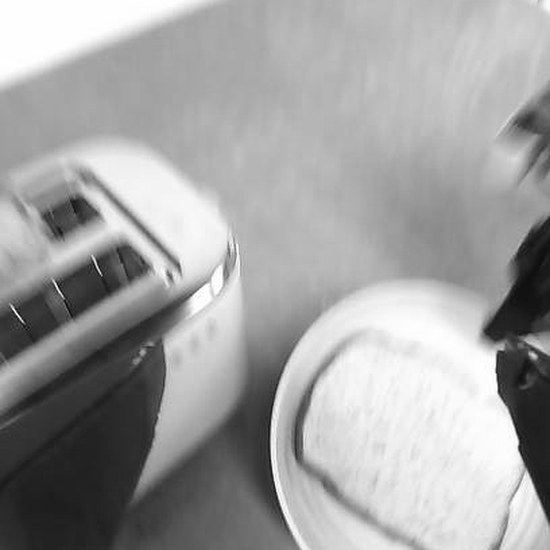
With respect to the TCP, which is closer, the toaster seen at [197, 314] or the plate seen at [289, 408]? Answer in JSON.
{"estimate": "toaster"}

